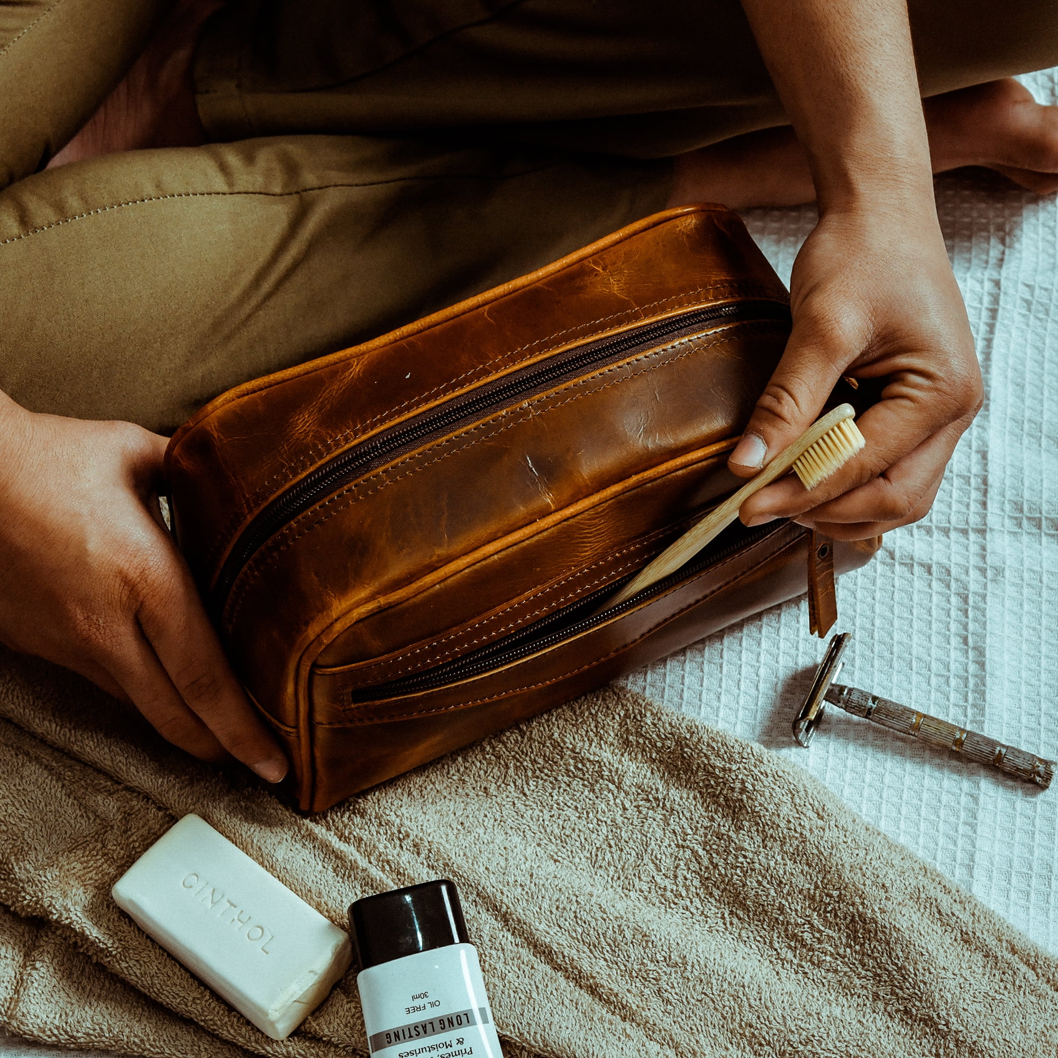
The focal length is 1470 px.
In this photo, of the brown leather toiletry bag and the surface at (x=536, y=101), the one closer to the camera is the brown leather toiletry bag.
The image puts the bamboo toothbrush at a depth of 480 millimeters.
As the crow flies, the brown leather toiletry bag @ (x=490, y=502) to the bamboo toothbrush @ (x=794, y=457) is 100 millimeters.
